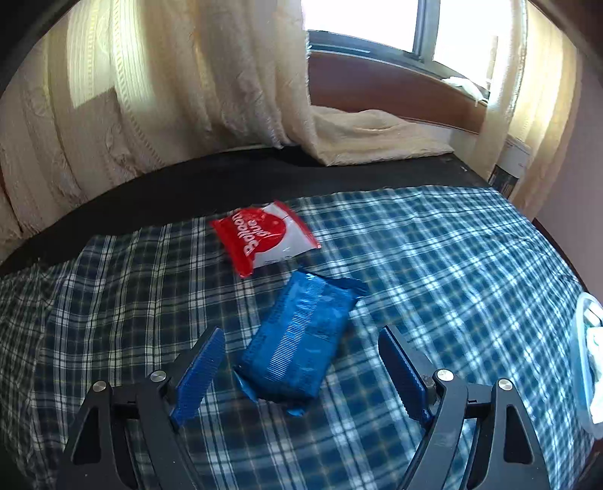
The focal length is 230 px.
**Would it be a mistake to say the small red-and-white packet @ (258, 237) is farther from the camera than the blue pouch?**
no

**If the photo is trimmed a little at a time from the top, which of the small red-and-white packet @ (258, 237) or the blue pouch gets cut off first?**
the small red-and-white packet

